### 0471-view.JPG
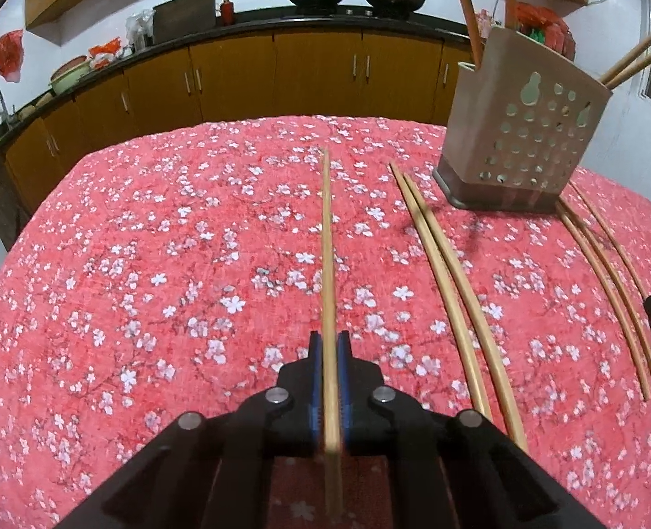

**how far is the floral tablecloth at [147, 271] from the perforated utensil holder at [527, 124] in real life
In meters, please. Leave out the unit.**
0.274

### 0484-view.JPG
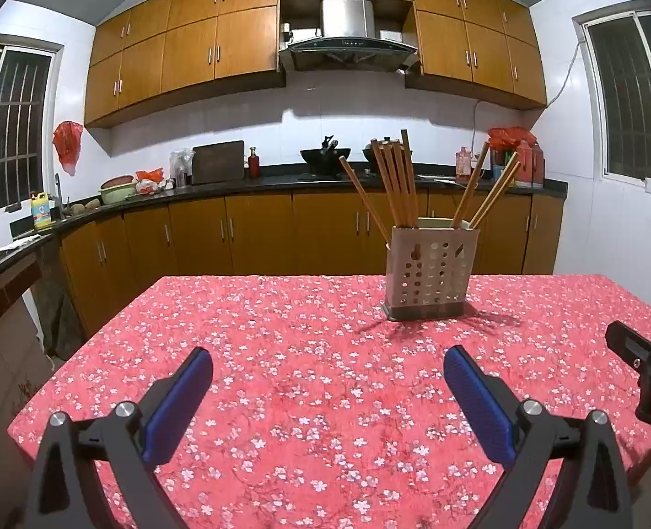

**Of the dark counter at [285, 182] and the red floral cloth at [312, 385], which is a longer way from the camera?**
dark counter

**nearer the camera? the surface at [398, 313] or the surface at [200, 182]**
surface at [398, 313]

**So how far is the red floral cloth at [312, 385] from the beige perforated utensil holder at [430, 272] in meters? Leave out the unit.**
0.227

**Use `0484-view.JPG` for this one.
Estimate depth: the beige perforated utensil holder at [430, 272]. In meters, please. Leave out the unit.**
0.386

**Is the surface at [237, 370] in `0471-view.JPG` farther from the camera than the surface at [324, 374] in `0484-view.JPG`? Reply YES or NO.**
NO.

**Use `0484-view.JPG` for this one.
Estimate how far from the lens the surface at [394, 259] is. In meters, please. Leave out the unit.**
0.382

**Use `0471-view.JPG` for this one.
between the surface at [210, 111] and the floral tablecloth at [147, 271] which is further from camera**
surface at [210, 111]

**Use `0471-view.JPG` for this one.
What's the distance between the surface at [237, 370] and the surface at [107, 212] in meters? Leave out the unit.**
0.205

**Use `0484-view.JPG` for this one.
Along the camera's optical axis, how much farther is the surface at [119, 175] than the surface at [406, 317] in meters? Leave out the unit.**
1.481

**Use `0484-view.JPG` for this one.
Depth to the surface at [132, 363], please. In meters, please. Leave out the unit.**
0.299

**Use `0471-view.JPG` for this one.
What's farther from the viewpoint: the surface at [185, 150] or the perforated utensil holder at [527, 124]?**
surface at [185, 150]

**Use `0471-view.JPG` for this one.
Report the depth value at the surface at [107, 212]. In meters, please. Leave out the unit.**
0.199

